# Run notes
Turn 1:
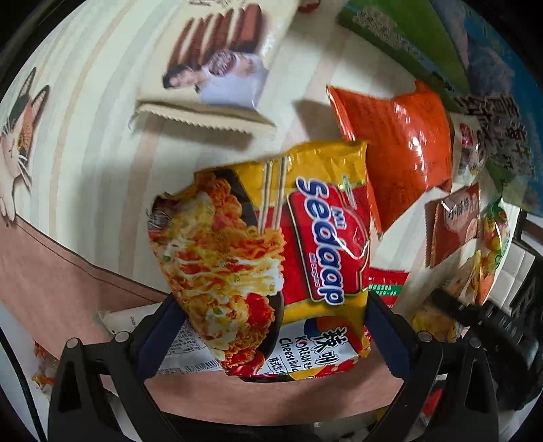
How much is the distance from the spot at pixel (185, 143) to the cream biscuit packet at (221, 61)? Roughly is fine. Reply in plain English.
Approximately 39 millimeters.
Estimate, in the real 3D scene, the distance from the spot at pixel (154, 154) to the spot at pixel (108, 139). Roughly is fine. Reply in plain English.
Somewhere around 28 millimeters.
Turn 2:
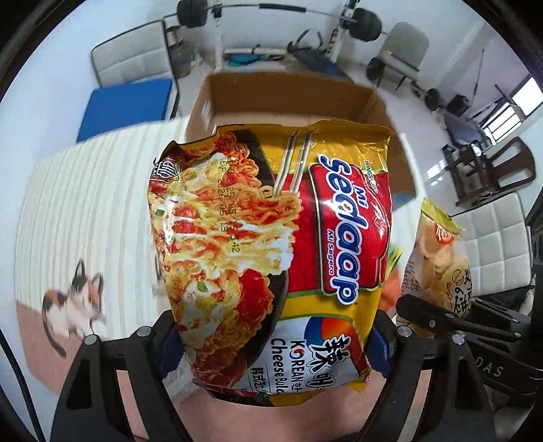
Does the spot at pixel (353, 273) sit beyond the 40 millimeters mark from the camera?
yes
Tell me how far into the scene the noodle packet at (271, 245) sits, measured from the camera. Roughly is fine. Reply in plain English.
79 millimeters.
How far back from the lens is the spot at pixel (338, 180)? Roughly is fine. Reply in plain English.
The depth is 83 millimeters.
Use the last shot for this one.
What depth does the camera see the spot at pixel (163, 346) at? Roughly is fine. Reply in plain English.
Looks like 69 millimeters.
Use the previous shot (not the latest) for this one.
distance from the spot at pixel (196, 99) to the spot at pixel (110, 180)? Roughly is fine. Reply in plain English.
Roughly 52 millimeters.
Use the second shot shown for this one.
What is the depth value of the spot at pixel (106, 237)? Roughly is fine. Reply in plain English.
Looks like 190 millimeters.
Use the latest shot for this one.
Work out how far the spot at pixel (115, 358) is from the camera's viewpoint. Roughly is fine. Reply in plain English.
Looks like 57 millimeters.
